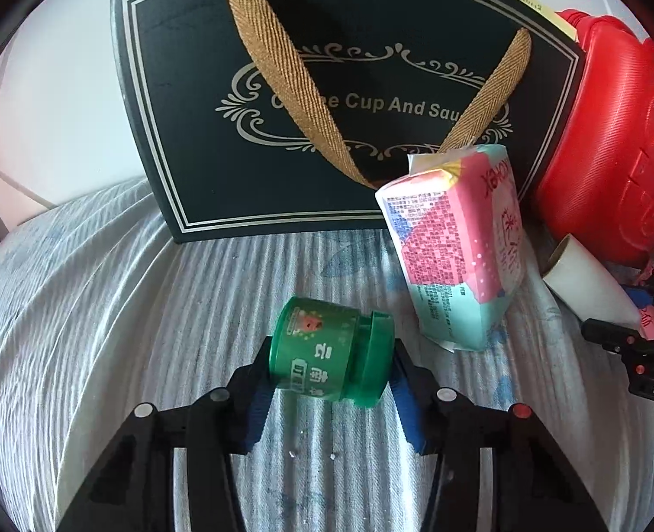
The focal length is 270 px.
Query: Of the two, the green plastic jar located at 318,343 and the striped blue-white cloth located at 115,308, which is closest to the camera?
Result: green plastic jar
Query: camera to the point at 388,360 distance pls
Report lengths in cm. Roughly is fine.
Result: 9
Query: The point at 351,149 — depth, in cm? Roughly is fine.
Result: 13
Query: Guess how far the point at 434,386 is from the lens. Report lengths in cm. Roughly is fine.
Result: 8
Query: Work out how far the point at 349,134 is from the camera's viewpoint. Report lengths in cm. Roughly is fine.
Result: 13
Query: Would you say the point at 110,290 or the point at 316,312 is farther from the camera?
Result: point at 110,290
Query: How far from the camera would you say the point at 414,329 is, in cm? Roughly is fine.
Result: 14
